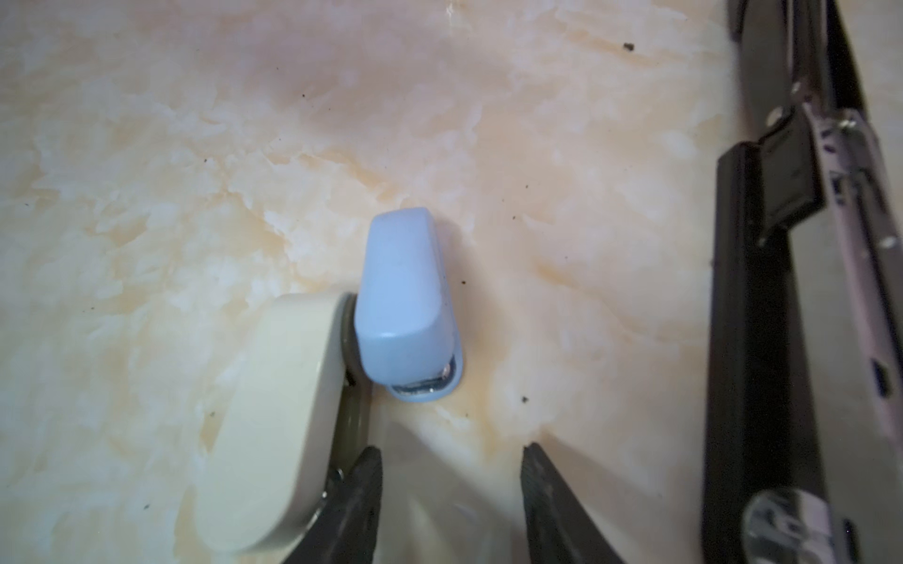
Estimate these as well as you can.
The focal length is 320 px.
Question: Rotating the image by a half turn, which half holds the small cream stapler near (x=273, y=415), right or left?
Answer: Right.

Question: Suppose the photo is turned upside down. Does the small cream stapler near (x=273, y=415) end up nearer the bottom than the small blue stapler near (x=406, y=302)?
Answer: No.

